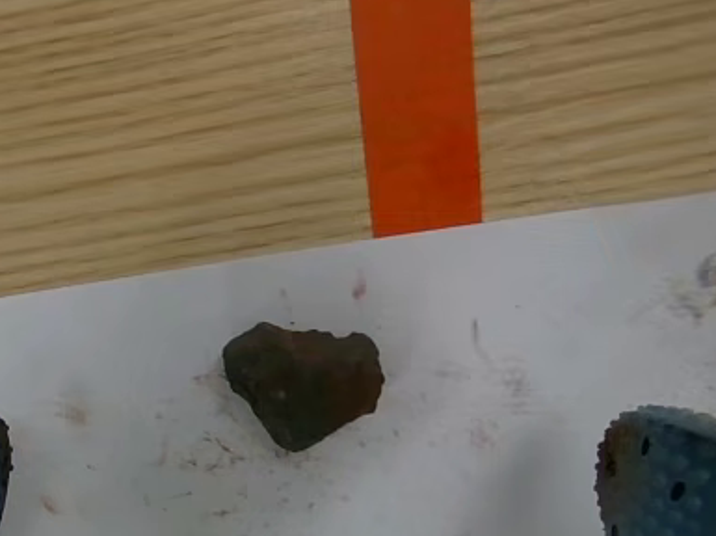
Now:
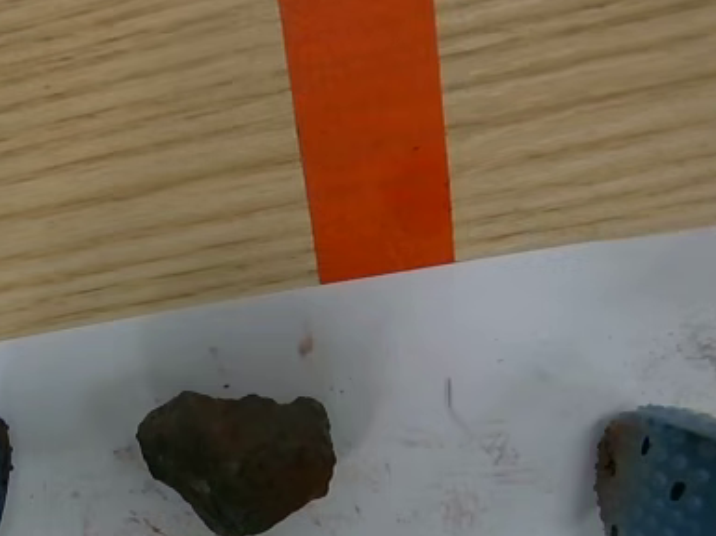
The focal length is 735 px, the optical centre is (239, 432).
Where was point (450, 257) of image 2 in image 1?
[479, 218]
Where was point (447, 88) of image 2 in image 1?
[479, 83]
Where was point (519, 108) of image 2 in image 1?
[536, 100]
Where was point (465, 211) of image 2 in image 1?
[492, 181]
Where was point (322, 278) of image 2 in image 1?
[375, 233]
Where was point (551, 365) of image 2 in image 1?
[560, 311]
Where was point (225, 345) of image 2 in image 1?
[294, 287]
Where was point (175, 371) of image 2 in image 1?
[251, 309]
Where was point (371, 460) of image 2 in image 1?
[410, 390]
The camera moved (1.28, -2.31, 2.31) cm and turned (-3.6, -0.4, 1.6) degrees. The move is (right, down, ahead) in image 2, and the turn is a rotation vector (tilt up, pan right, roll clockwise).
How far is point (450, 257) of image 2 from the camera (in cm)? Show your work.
Same point in image 1: (479, 218)
Lens distortion: small
Corrected for the turn = (479, 218) rotated by (3.6, 0.4, -1.6) degrees = (483, 159)
Shift in y = 159 − 257 = -98 px
Pixels from centre = 159 − 432 = -273 px
Depth = (focal length × move down − pixels from centre × move ahead) / shift = (735 × (-2.31) − (-273) × 2.31) / (-98) = (-1697.85 − (-630.63)) / (-98) = -1067.22 / (-98) = 10.9 cm
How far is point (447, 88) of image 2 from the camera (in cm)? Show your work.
Same point in image 1: (479, 83)
Lens distortion: small
Corrected for the turn = (479, 83) rotated by (3.6, 0.4, -1.6) degrees = (482, 17)
Shift in y = 17 − 88 = -71 px
Pixels from centre = 17 − 432 = -415 px
Depth = (focal length × move down − pixels from centre × move ahead) / shift = (735 × (-2.31) − (-415) × 2.31) / (-71) = (-1697.85 − (-958.65)) / (-71) = -739.2 / (-71) = 10.4 cm
